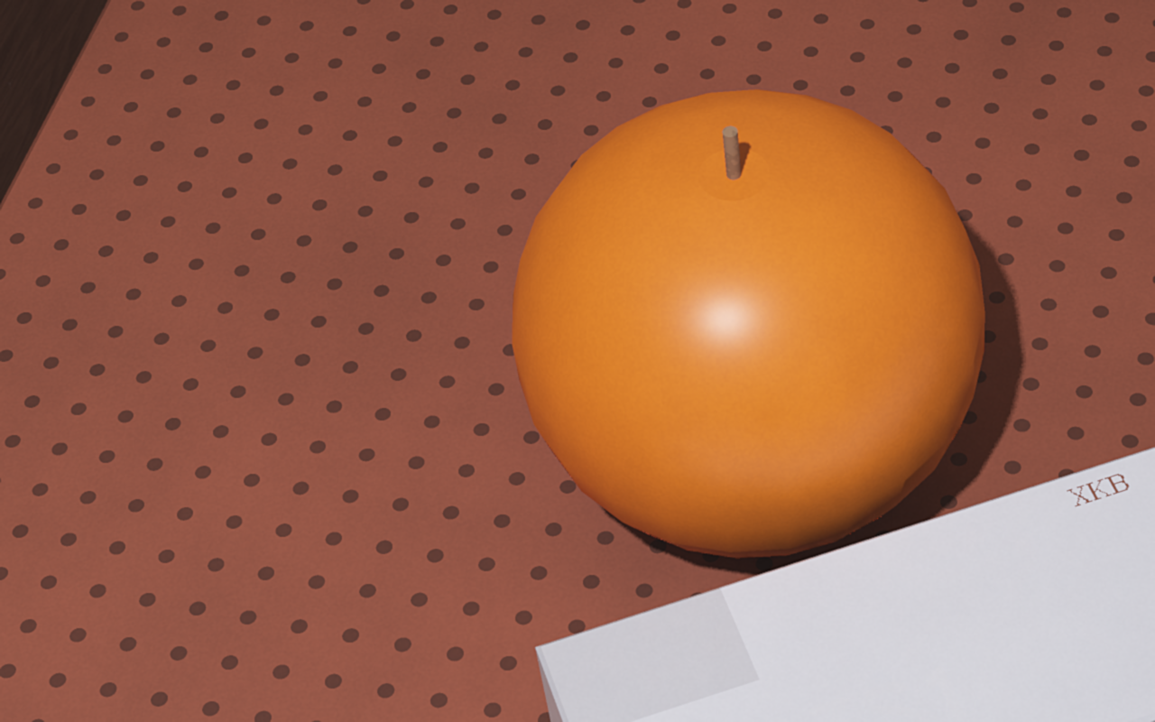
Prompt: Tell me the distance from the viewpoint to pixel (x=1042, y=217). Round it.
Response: It's roughly 0.56 m from the lens.

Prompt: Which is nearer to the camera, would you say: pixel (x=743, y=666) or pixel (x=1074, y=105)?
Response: That's pixel (x=743, y=666).

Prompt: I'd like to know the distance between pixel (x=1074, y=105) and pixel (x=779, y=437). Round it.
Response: Looks like 0.15 m.

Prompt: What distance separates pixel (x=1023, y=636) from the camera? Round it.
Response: Somewhere near 0.45 m.

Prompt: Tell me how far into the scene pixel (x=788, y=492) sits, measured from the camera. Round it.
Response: It's 0.47 m away.

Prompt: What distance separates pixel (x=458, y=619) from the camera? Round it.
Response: Around 0.51 m.

